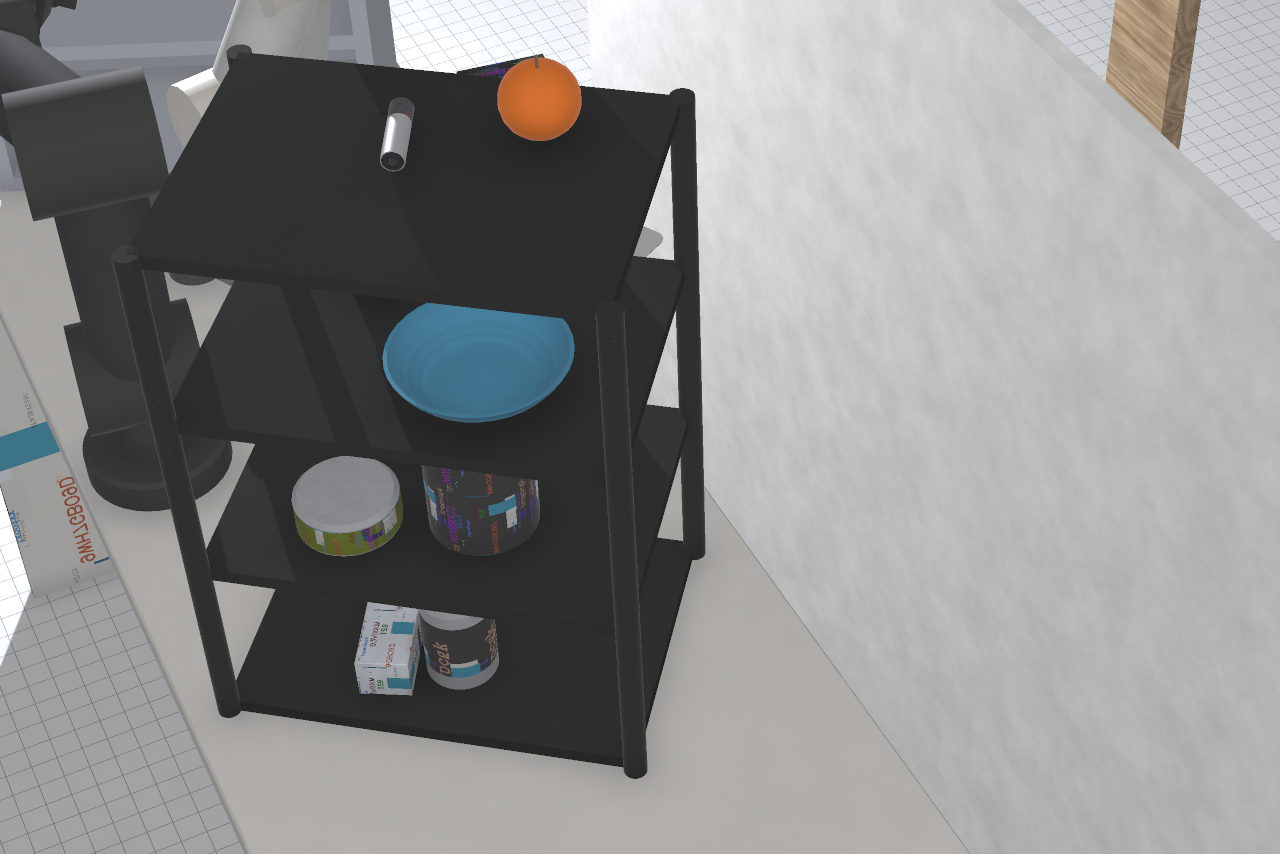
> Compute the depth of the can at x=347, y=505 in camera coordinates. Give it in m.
The depth is 1.92 m.
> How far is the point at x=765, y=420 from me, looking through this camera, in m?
Roughly 2.93 m.
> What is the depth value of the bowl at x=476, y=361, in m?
Its depth is about 1.85 m.
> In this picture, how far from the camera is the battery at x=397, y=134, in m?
1.77 m from the camera.
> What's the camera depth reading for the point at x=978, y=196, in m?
The point at x=978, y=196 sits about 2.23 m away.
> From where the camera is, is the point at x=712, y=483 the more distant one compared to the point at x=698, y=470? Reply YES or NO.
YES
